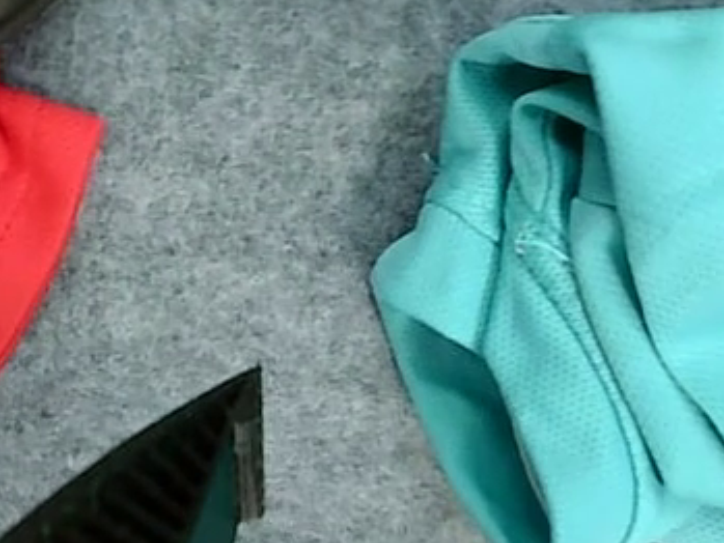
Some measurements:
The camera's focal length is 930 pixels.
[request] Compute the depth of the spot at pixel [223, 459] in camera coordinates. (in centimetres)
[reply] 11 centimetres from the camera.
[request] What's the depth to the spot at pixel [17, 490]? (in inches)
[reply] It's about 8 inches away.
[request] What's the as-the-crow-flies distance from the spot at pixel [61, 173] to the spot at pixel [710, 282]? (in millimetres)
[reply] I'd say 117 millimetres.
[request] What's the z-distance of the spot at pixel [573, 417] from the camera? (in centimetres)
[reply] Estimated at 16 centimetres.
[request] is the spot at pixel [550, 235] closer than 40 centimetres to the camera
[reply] yes
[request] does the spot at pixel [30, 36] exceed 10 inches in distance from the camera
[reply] no
